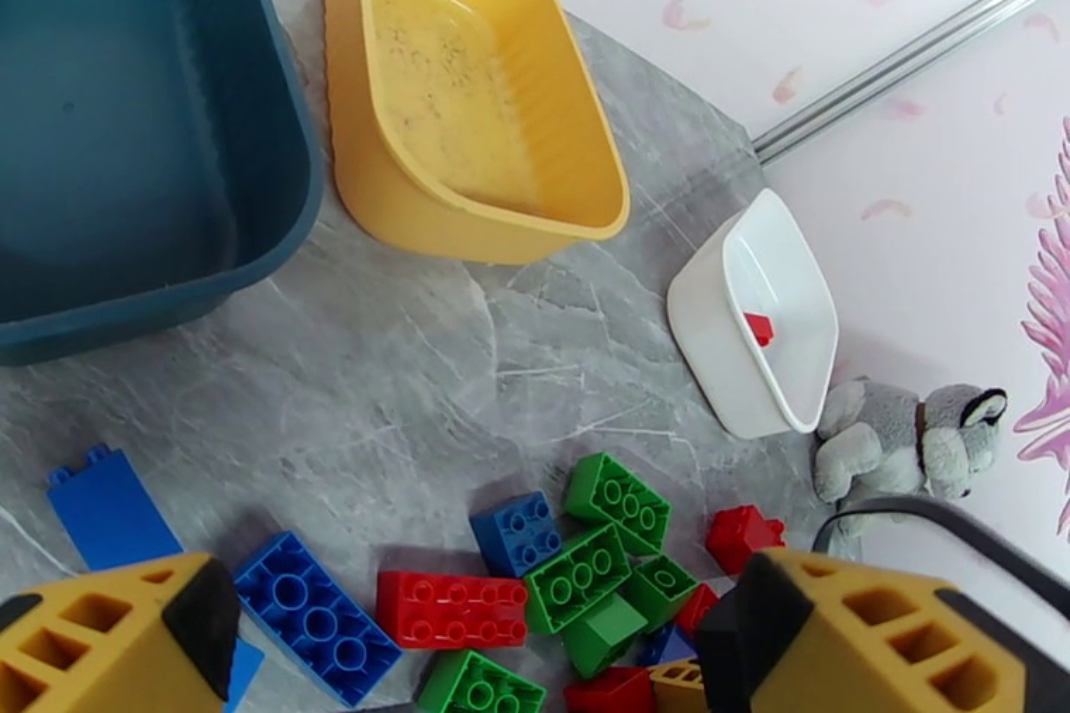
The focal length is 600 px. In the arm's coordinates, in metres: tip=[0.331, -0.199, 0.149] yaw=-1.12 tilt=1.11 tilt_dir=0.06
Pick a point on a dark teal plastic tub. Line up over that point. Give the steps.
Dark teal plastic tub: pixel (133, 158)
Where the gripper would land: (275, 579)
Offset right in the picture: about -0.087 m
Offset up in the picture: about 0.155 m
Picture right, in the arm's axes = (cos(yaw), sin(yaw)) = (cos(-1.12), sin(-1.12)) = (0.436, -0.900)
Picture up, in the arm's axes = (-sin(yaw), cos(yaw)) = (0.900, 0.436)
Move = offset right * picture right + offset up * picture up = -0.087 * (0.436, -0.900) + 0.155 * (0.900, 0.436) = (0.102, 0.146) m
New position = tip + move = (0.331, -0.199) + (0.102, 0.146) = (0.433, -0.053) m
Distance to move = sqrt(0.102^2 + 0.146^2) = 0.178 m
Lined up before moving (within 0.02 m)? 0.178 >= 0.02, so no
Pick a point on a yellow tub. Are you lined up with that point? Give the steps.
Yellow tub: pixel (477, 151)
Where the gripper would land: (275, 579)
Offset right in the picture: about 0.094 m
Offset up in the picture: about 0.248 m
Picture right, in the arm's axes = (cos(yaw), sin(yaw)) = (cos(-1.12), sin(-1.12)) = (0.436, -0.900)
Picture up, in the arm's axes = (-sin(yaw), cos(yaw)) = (0.900, 0.436)
Move = offset right * picture right + offset up * picture up = 0.094 * (0.436, -0.900) + 0.248 * (0.900, 0.436) = (0.264, 0.024) m
New position = tip + move = (0.331, -0.199) + (0.264, 0.024) = (0.595, -0.175) m
Distance to move = sqrt(0.264^2 + 0.024^2) = 0.265 m
Lined up (within 0.02 m)? 0.265 >= 0.02, so no
